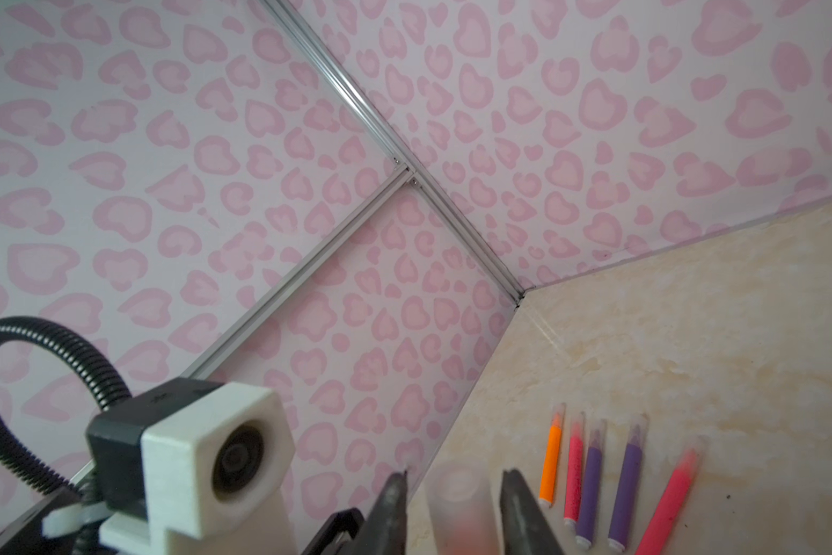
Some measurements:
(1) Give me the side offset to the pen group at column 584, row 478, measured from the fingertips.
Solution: 153 mm to the right
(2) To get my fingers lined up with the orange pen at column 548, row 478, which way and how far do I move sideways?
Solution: 122 mm to the right
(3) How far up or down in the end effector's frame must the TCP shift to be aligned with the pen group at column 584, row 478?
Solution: 273 mm down
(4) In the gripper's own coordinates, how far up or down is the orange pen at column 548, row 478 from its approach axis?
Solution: 304 mm down
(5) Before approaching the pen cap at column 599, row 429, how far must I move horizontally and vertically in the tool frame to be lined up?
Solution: 186 mm to the right, then 257 mm down
